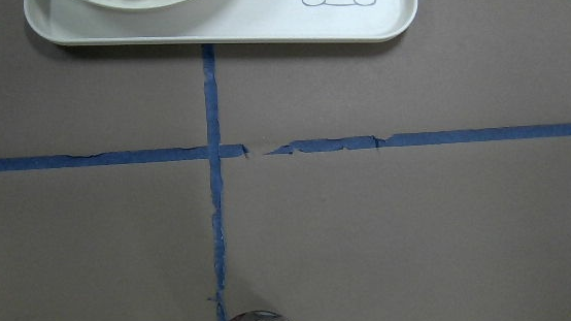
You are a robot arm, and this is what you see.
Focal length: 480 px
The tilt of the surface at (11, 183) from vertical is 90°.
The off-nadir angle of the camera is 14°.
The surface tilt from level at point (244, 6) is 2°.
